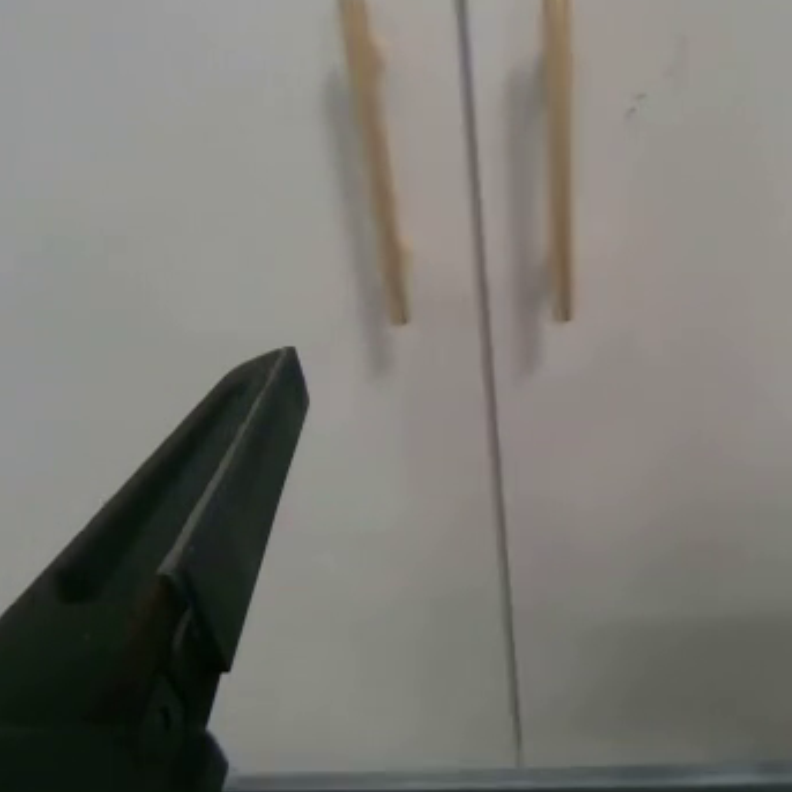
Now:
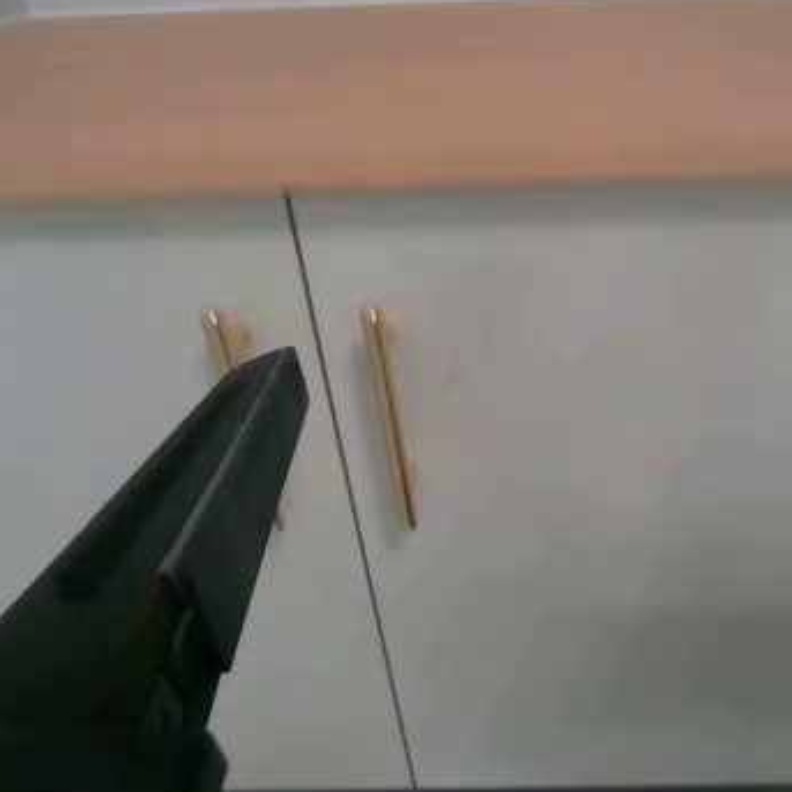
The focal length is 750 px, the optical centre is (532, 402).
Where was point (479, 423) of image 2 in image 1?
[666, 179]
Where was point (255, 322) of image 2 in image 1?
[410, 12]
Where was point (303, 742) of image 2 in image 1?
[386, 649]
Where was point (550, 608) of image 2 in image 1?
[706, 458]
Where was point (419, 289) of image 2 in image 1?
out of view
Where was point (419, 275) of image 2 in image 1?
out of view
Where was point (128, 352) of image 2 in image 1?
[240, 61]
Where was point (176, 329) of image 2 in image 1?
[307, 24]
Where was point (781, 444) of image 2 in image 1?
out of view
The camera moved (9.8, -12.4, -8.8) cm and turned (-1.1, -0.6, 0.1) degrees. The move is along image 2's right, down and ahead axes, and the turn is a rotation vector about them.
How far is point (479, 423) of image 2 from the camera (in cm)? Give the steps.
Same point in image 1: (666, 179)
Lens distortion: small
Corrected for the turn = (666, 179) rotated by (1.1, 0.6, -0.1) degrees = (675, 163)
Disparity in y = 163 - 423 = -260 px
Pixels from centre = 163 - 402 = -239 px
Depth = (focal length * move down - pixels from centre * move ahead) / disparity = (750 * (-12.4) - (-239) * (-8.8)) / (-260) = (-9300 - 2103.2) / (-260) = -11403.2 / (-260) = 43.9 cm
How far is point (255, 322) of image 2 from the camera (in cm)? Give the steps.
Same point in image 1: (410, 12)
Lens distortion: small
Corrected for the turn = (410, 12) rotated by (1.1, 0.6, -0.1) degrees = (416, -6)
Disparity in y = -6 - 322 = -328 px
Pixels from centre = -6 - 402 = -408 px
Depth = (focal length * move down - pixels from centre * move ahead) / disparity = (750 * (-12.4) - (-408) * (-8.8)) / (-328) = (-9300 - 3590.4) / (-328) = -12890.4 / (-328) = 39.3 cm
